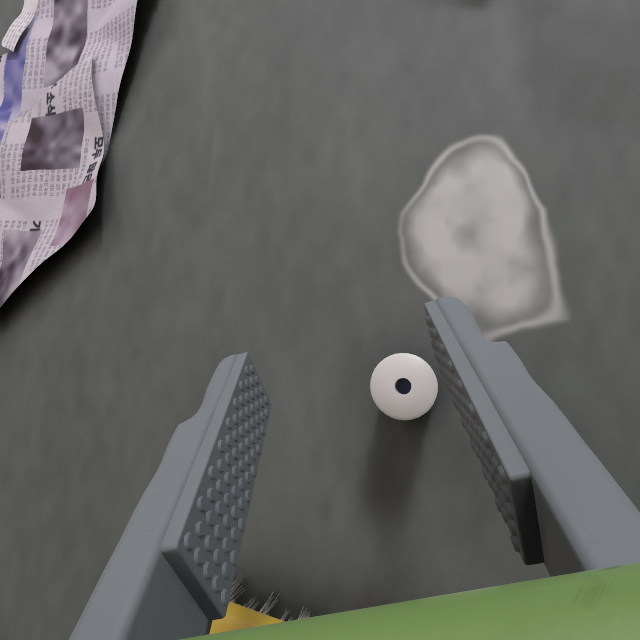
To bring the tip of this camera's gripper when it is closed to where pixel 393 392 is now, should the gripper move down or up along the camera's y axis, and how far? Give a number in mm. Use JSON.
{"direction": "down", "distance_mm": 22}

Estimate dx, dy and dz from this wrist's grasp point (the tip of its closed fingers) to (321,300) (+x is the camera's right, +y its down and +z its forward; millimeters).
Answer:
(-7, -19, 95)

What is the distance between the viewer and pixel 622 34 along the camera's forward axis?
0.218 m

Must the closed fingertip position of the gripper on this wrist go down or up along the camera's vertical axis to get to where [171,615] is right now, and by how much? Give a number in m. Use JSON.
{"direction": "down", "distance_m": 0.043}

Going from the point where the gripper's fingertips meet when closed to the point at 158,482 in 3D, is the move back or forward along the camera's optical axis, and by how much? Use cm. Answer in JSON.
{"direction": "back", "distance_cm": 5.4}

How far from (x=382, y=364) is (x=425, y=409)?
0.083 ft

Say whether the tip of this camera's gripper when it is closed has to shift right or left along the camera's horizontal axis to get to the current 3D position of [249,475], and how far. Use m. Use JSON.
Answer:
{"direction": "left", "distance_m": 0.026}

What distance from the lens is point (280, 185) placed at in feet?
0.847

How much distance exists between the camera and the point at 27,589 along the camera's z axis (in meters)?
0.264

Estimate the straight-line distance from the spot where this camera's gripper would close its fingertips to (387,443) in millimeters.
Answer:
96

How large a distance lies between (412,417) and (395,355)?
26 mm

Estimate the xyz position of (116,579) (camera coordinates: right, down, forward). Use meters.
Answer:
(-0.034, 0.043, 0.072)

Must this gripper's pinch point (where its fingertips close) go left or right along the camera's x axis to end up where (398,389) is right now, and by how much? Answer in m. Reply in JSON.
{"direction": "right", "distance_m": 0.026}

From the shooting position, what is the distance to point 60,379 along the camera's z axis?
0.281 metres

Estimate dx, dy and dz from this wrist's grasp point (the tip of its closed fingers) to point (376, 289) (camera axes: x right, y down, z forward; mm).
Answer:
(23, -25, 87)

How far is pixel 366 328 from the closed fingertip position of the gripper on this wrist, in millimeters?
87

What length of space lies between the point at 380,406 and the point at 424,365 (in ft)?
0.083

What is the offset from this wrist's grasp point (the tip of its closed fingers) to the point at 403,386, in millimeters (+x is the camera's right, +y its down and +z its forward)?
(28, 21, 39)

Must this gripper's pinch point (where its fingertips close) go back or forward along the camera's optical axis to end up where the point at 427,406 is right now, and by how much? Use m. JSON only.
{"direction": "forward", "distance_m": 0.030}

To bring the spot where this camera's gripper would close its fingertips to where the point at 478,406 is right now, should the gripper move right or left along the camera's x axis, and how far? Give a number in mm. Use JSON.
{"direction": "right", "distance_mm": 23}
